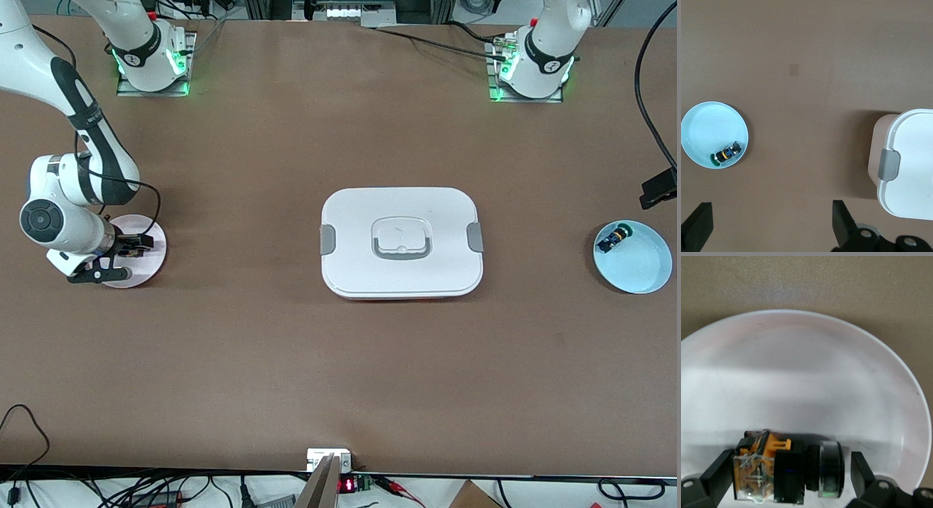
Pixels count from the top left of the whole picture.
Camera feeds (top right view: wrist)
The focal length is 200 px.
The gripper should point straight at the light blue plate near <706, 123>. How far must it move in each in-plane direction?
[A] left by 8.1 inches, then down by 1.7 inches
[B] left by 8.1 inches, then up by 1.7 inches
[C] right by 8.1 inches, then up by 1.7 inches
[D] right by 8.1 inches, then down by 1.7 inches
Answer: B
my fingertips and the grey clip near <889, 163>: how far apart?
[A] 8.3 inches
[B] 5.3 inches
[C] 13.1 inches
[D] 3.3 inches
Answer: C
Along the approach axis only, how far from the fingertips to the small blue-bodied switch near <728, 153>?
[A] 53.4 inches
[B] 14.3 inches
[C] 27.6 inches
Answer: B
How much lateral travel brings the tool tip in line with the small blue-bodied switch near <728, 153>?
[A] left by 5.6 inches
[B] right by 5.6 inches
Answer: A
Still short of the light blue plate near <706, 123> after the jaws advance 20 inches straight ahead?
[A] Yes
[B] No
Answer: B
